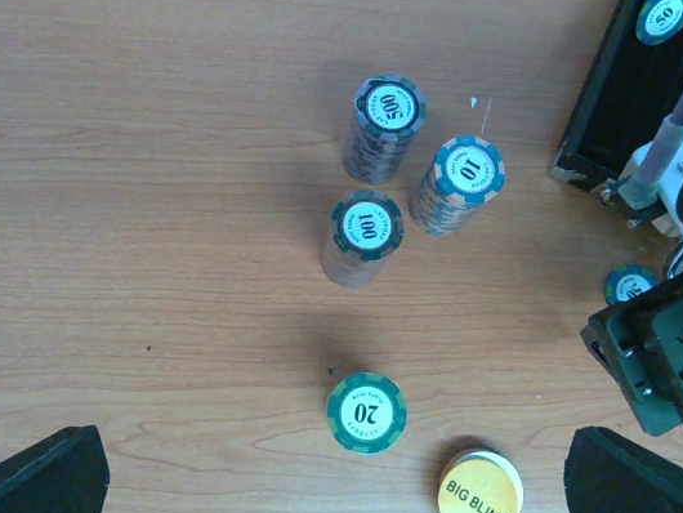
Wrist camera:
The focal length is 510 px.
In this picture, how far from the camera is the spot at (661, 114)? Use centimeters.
36.4 cm
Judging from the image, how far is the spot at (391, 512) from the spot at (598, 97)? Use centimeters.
30.1 cm
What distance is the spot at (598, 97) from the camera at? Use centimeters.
34.3 cm
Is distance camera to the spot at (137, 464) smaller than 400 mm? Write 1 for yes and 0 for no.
1
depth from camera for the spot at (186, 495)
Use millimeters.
292 mm
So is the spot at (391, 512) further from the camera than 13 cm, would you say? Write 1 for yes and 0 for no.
1
